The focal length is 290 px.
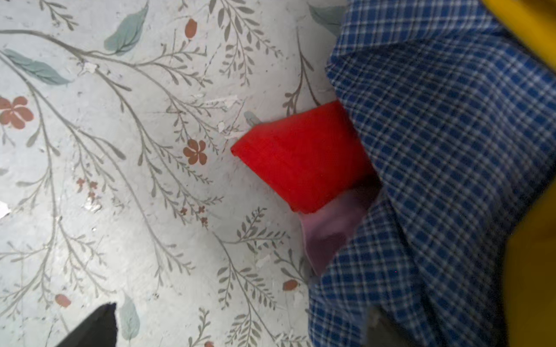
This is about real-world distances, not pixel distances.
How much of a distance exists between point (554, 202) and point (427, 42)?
79mm

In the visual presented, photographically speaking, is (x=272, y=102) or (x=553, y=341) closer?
(x=553, y=341)

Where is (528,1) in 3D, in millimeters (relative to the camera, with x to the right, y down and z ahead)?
(89, -59, 113)

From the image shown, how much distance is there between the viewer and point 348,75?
15.0 centimetres

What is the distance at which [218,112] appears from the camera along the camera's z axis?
0.16 metres

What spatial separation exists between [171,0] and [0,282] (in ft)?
0.52

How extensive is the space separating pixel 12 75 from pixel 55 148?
1.43 inches

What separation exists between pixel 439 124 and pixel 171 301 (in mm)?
162

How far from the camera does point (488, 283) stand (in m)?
0.13

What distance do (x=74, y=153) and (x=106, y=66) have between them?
0.04m

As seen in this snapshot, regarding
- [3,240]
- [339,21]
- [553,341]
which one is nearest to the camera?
[553,341]

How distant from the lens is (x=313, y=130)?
0.508 feet

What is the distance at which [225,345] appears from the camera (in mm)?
182

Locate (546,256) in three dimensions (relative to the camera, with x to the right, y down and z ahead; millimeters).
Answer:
(95, 27, 118)

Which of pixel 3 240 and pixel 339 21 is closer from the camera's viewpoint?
pixel 3 240

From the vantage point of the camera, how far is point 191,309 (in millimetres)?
170

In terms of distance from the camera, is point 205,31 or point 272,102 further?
point 272,102

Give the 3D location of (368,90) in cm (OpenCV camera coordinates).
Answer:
(4.3, -3.9, 14.6)

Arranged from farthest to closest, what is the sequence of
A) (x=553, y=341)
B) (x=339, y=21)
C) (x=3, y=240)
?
(x=339, y=21) → (x=3, y=240) → (x=553, y=341)

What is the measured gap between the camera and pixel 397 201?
129 millimetres

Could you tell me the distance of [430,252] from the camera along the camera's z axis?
0.12m

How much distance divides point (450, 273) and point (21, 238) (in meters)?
0.19

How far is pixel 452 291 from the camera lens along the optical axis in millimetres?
123
